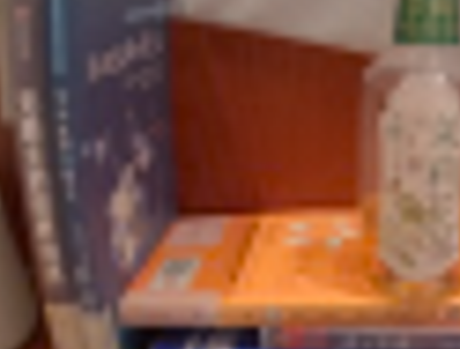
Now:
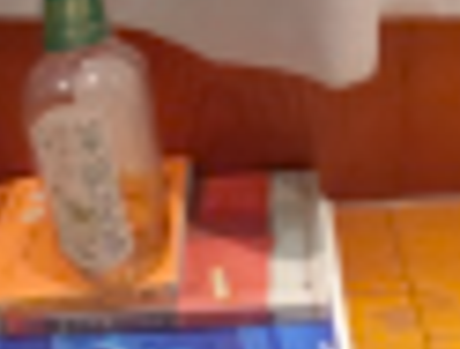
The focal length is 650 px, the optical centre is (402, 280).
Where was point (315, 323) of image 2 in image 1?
out of view
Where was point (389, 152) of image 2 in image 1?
out of view
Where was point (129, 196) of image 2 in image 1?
out of view
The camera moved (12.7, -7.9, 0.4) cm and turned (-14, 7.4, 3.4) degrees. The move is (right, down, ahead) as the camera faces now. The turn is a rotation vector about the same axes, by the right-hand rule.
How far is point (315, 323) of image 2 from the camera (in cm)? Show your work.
Match in image 1: out of view, so can't triangulate
Estimated depth ≈ 37.7 cm
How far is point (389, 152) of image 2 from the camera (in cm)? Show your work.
Match in image 1: out of view, so can't triangulate
Estimated depth ≈ 49.6 cm
